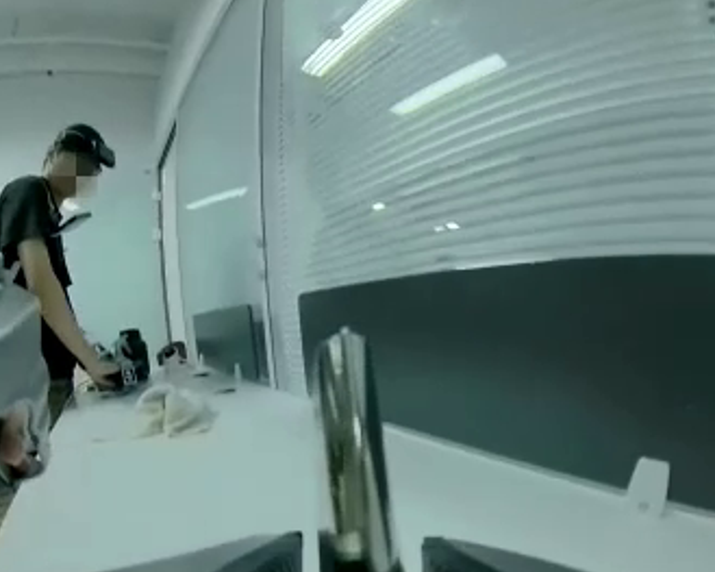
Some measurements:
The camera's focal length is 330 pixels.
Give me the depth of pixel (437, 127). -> 49 cm
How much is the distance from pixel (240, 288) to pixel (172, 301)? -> 156 cm
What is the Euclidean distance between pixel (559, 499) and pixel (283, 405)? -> 61 cm
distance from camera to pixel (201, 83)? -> 149 cm
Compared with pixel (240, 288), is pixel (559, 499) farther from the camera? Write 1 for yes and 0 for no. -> 0
